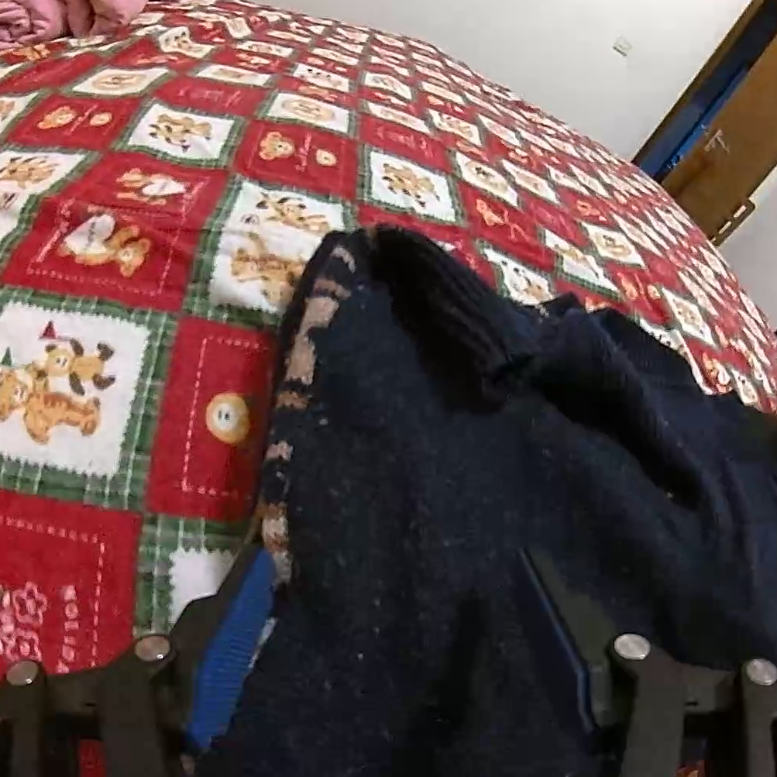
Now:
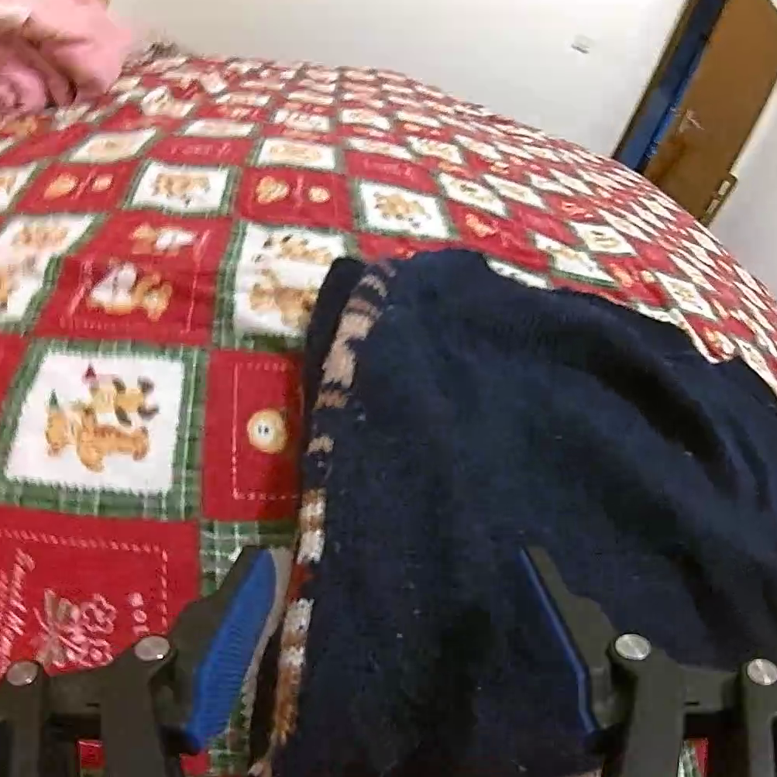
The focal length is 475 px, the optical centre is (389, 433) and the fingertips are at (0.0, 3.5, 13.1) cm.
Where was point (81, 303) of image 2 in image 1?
[52, 249]
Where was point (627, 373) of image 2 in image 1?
[615, 398]
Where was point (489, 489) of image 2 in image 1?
[460, 509]
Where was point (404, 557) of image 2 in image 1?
[366, 574]
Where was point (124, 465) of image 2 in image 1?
[71, 439]
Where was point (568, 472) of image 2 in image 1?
[546, 499]
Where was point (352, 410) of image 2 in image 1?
[314, 411]
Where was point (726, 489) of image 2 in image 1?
[705, 532]
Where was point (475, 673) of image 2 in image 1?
[434, 701]
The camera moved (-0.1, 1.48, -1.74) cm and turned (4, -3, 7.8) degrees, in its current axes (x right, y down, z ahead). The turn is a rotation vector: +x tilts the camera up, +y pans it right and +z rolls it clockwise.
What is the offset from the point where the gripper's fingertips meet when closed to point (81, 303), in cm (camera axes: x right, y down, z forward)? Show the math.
Same point in image 1: (52, 249)
Lens distortion: too large to triangulate
Depth ≈ 20.8 cm
Right of the camera ≈ -16.4 cm
Down from the camera ≈ -7.0 cm
From the fingertips = (right, down, depth) - fingertips = (-16.4, -7.0, 20.8) - (0.0, 3.5, 13.1) = (-16.4, -10.5, 7.7) cm
Between the fingers? no
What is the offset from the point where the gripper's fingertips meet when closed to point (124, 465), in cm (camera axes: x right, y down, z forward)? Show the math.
Same point in image 1: (71, 439)
Lens distortion: too large to triangulate
Depth ≈ 16.4 cm
Right of the camera ≈ -10.3 cm
Down from the camera ≈ 1.2 cm
From the fingertips = (right, down, depth) - fingertips = (-10.3, 1.2, 16.4) - (0.0, 3.5, 13.1) = (-10.3, -2.3, 3.3) cm
Between the fingers? no
